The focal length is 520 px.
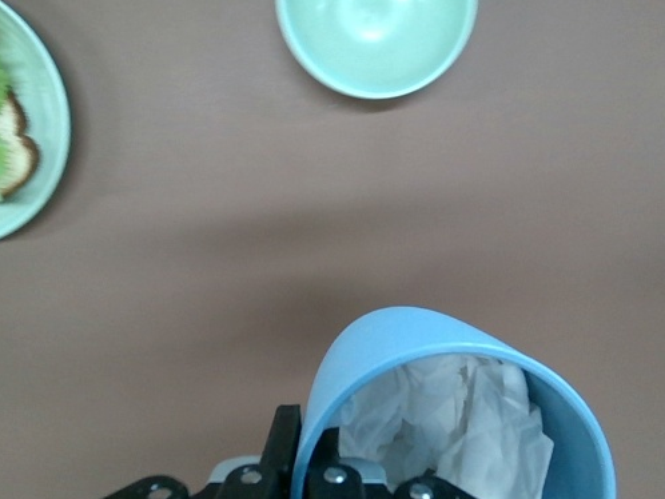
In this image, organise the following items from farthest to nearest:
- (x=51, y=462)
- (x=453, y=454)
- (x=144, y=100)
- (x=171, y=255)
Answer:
1. (x=51, y=462)
2. (x=171, y=255)
3. (x=144, y=100)
4. (x=453, y=454)

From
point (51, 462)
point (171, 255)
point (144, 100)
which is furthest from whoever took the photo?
point (51, 462)

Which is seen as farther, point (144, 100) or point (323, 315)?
point (323, 315)

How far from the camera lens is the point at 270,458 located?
0.131m

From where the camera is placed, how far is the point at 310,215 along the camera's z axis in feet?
1.409

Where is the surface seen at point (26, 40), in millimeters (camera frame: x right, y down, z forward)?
(-227, -155, 379)

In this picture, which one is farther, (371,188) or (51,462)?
(51,462)

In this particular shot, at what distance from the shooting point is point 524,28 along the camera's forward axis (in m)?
0.406

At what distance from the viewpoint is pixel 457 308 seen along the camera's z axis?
17.82 inches

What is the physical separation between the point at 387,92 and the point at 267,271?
17.5cm

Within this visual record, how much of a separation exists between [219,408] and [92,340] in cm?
12.3

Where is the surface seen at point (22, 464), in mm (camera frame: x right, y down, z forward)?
(-276, 192, 462)

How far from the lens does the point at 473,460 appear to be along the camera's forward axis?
0.484 feet

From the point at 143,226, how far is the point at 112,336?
0.101 meters

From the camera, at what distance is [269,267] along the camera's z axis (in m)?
0.437

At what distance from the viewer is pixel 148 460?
1.535 ft

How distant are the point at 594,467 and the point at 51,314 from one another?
430mm

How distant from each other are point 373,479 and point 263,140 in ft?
1.057

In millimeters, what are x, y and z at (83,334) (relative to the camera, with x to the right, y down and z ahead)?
(-211, 72, 441)

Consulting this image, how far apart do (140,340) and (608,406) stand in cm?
42.8

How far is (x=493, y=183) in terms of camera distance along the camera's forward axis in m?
0.431

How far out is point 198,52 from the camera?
0.399 metres
